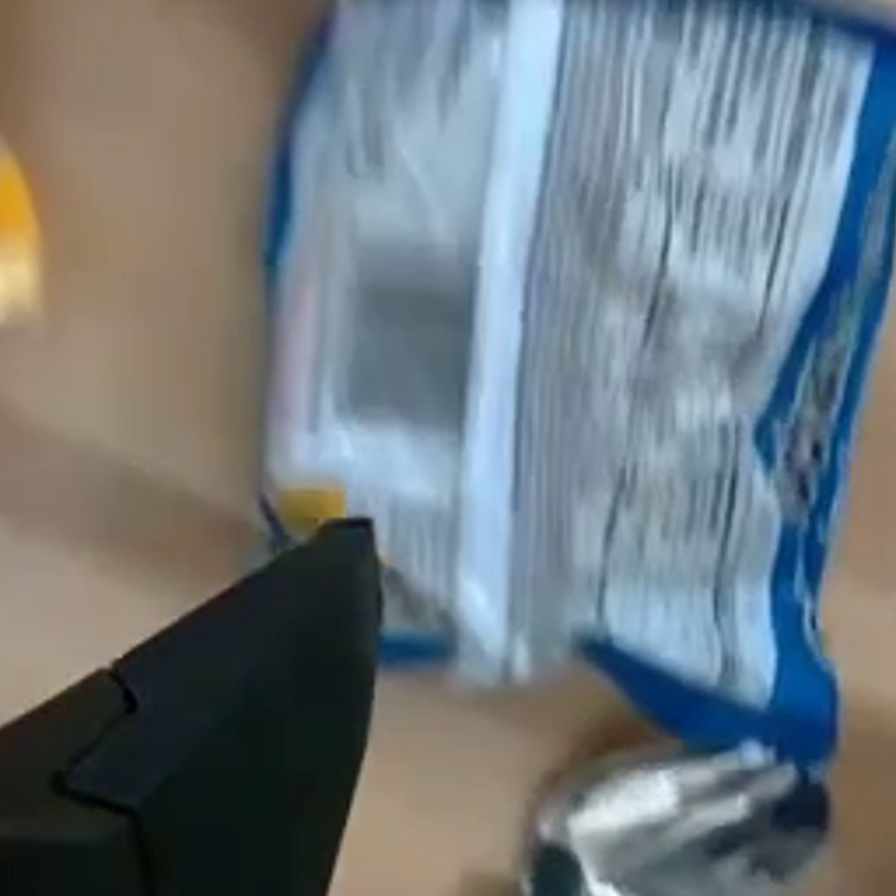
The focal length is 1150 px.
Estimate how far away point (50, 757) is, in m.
0.063
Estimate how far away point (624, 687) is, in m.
0.201
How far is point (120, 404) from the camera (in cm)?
21.0
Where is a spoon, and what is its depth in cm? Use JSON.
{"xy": [656, 834], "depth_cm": 22.3}
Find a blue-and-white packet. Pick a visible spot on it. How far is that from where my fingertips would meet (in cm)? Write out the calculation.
Where the fingertips would meet: pixel (674, 582), depth ≈ 10.9 cm
Blue-and-white packet: pixel (572, 306), depth ≈ 19.2 cm
Ahead = object depth − fingertip depth = 19.2 − 10.9 = 8.3 cm
Right of the fingertips ≈ -0.9 cm
Down from the fingertips ≈ -3.2 cm
Total distance = √(ahead² + right² + down²) = √(8.3² + (-0.9)² + (-3.2)²) = 8.9 cm
